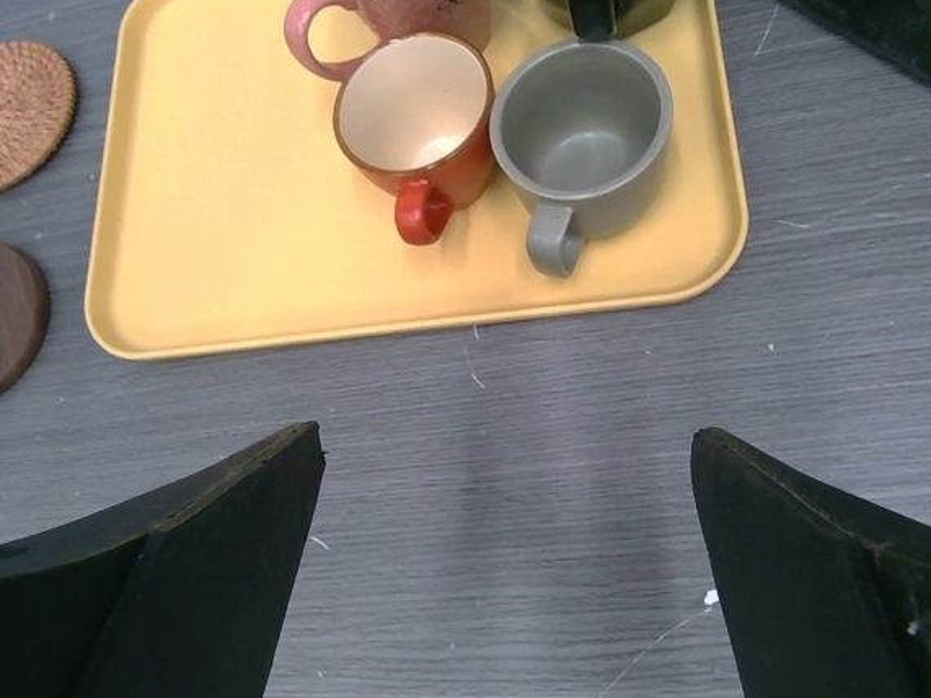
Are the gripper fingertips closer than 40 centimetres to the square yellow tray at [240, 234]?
Yes.
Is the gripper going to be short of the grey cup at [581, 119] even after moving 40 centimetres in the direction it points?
No.
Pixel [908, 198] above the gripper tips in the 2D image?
Yes.
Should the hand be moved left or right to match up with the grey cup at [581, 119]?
Right.
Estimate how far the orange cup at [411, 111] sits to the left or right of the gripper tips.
4.2 centimetres left.
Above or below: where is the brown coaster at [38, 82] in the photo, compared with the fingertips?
Above.
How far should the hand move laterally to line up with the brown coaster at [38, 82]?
26.8 centimetres left.
